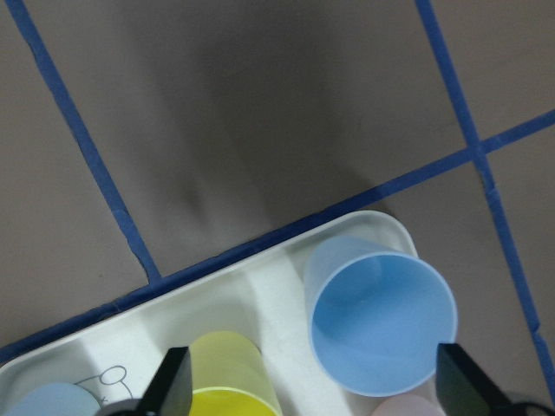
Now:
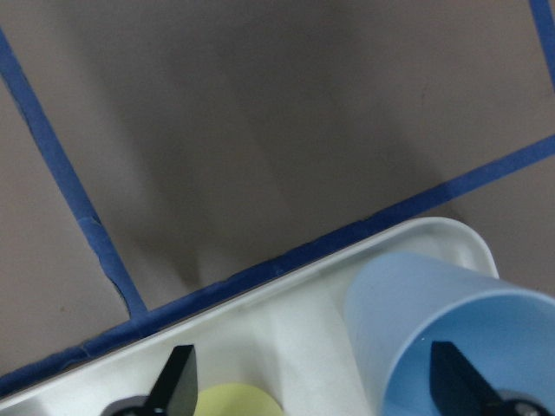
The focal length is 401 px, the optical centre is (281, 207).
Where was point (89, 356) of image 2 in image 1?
[119, 310]
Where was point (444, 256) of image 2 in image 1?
[378, 239]
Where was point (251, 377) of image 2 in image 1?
[237, 327]
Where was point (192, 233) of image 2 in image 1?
[193, 221]
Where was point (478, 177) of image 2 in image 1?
[402, 181]
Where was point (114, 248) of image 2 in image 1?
[138, 232]
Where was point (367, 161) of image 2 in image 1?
[320, 170]
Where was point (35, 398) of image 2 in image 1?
[79, 340]
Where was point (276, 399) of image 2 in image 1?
[255, 344]
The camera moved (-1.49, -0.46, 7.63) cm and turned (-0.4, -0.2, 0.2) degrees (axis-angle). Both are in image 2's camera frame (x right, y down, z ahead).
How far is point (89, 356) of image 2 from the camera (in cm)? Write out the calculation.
Match in image 1: (119, 310)
Lens distortion: small
With the camera's turn undone = (119, 310) rotated by (0.4, 0.2, -0.2) degrees = (121, 307)
Disparity in y = 307 − 356 = -49 px
Pixels from centre = 307 − 207 = 100 px
Depth = (focal length × move down − pixels from centre × move ahead) / disparity = (401 × (-0.46) − 100 × 7.63) / (-49) = (-184.46 − 763) / (-49) = -947.46 / (-49) = 19.3 cm
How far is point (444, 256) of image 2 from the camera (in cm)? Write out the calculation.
Match in image 1: (378, 239)
Lens distortion: small
With the camera's turn undone = (378, 239) rotated by (0.4, 0.2, -0.2) degrees = (380, 236)
Disparity in x = 380 − 444 = -64 px
Pixels from centre = 380 − 281 = 99 px
Depth = (focal length × move right − pixels from centre × move ahead) / disparity = (401 × (-1.49) − 99 × 7.63) / (-64) = (-597.49 − 755.37) / (-64) = -1352.86 / (-64) = 21.1 cm
